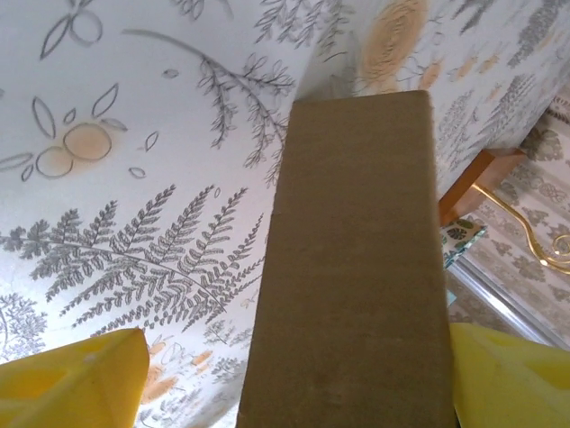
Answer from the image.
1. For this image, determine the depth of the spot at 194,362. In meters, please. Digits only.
0.27
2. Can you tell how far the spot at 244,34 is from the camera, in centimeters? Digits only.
10
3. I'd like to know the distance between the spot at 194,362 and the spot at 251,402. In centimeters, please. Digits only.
21
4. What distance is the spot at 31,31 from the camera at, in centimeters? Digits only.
7
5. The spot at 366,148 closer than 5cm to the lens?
nope
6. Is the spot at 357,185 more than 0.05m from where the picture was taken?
yep
